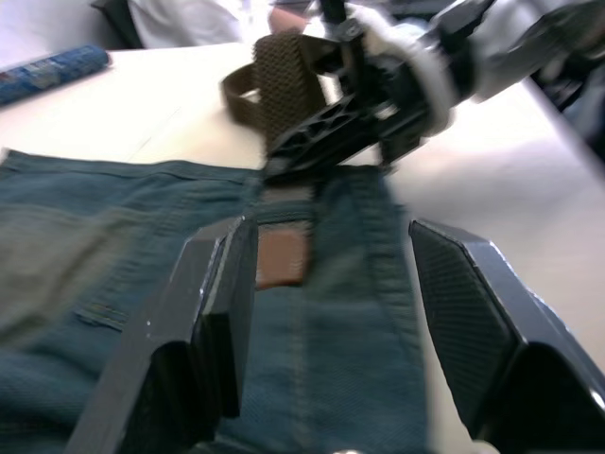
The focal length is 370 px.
1. What's the depth of the point at (56, 200) in this frame, in mm? Digits only.
316
2. What distance separates the point at (63, 224) from the camera, in mm? Digits only.
286
3. How far is the point at (168, 311) from me, looking through this camera, in mm? Digits only.
60
4. How far does the point at (378, 91) lie from the point of view of this shot, in mm? Digits only.
218
5. I need to know: is the point at (409, 65) nearer the camera than the point at (419, 241) is? Write 1 for yes and 0 for no.
0
6. the depth at the point at (399, 240), in mm? Digits only.
196
